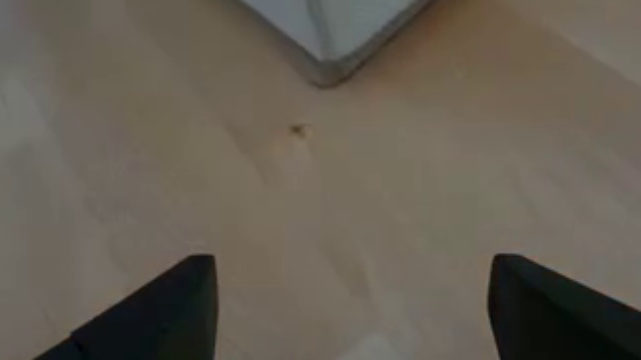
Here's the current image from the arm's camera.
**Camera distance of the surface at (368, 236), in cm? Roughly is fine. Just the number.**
16

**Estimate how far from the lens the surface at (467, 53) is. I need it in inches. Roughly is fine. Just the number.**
7

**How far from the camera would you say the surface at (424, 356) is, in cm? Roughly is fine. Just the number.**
14

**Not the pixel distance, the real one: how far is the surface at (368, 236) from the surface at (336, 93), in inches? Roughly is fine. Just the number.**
2

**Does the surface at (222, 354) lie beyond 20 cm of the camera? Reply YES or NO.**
NO

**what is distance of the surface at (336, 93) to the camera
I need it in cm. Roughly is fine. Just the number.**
19

